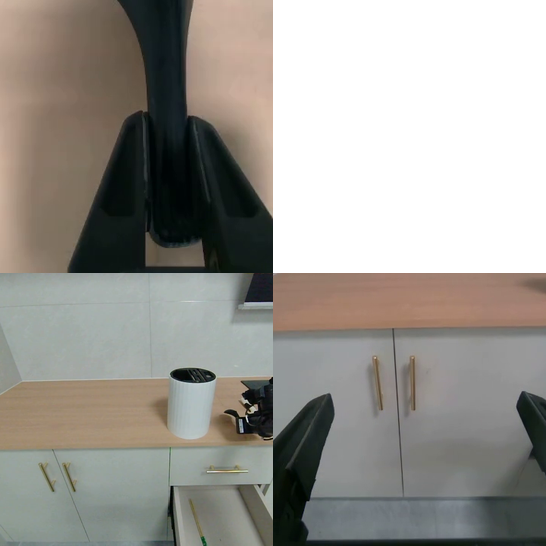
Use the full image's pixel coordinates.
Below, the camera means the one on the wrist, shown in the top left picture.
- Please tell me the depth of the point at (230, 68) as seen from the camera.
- 17.2 centimeters
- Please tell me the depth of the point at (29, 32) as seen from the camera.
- 17.2 centimeters
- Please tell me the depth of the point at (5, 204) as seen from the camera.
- 15.5 centimeters
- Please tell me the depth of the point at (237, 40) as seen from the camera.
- 17.5 centimeters
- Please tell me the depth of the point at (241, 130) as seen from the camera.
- 16.3 centimeters
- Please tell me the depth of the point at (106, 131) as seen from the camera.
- 16.6 centimeters
